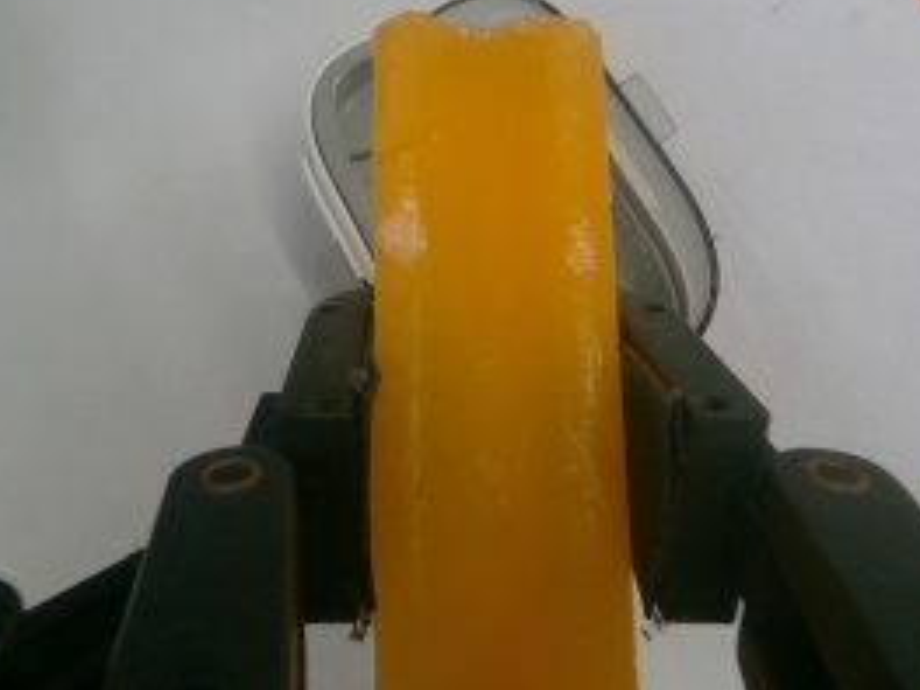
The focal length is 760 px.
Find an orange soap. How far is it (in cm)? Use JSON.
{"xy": [498, 397], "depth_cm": 8.6}
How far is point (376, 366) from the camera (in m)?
0.09
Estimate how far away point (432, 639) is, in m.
0.08
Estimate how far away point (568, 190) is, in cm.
9.0
